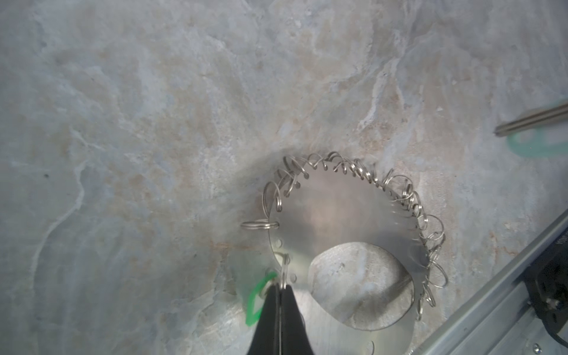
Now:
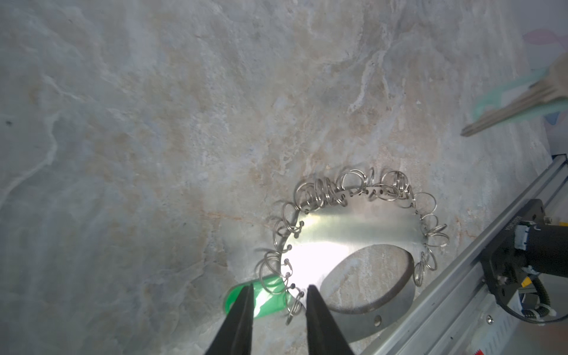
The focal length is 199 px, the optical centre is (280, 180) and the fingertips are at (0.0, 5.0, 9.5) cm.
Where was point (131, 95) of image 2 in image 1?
[144, 138]
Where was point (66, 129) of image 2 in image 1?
[91, 176]
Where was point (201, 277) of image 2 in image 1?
[212, 305]
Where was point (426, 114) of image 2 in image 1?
[449, 120]
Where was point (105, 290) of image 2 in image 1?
[127, 319]
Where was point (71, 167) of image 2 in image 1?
[96, 209]
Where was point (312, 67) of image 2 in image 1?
[317, 87]
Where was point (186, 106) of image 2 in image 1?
[194, 144]
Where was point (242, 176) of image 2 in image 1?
[249, 205]
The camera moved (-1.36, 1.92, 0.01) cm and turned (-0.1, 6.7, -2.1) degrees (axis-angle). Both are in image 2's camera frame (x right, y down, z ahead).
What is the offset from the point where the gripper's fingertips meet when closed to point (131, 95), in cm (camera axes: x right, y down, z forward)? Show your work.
Match in image 1: (144, 138)
Lens distortion: small
Corrected for the turn = (144, 138) rotated by (0.1, -6.7, 2.1) degrees = (109, 128)
Disparity in y = 128 - 95 = 33 px
Pixels from centre = 128 - 180 = -52 px
Depth = (focal length · move down - pixels from centre · move ahead) / disparity = (199 · 1.92 - (-52) · 0.01) / 33 = (382.08 - (-0.52)) / 33 = 382.6 / 33 = 11.6 cm
Right of the camera ≈ -8.7 cm
Down from the camera ≈ -4.7 cm
From the fingertips = (right, down, depth) - fingertips = (-8.7, -4.7, 11.6) - (0.0, 5.0, 9.5) = (-8.7, -9.7, 2.1) cm
Would the fingertips close on that exact spot? no
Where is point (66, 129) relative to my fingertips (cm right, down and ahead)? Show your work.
Match in image 1: (91, 176)
Lens distortion: small
Corrected for the turn = (91, 176) rotated by (0.1, -6.7, 2.1) degrees = (41, 167)
Disparity in y = 167 - 129 = 38 px
Pixels from centre = 167 - 180 = -13 px
Depth = (focal length · move down - pixels from centre · move ahead) / disparity = (199 · 1.92 - (-13) · 0.01) / 38 = (382.08 - (-0.13)) / 38 = 382.21 / 38 = 10.1 cm
Right of the camera ≈ -10.9 cm
Down from the camera ≈ -2.4 cm
From the fingertips = (right, down, depth) - fingertips = (-10.9, -2.4, 10.1) - (0.0, 5.0, 9.5) = (-10.9, -7.4, 0.6) cm
Would the fingertips close on that exact spot? no
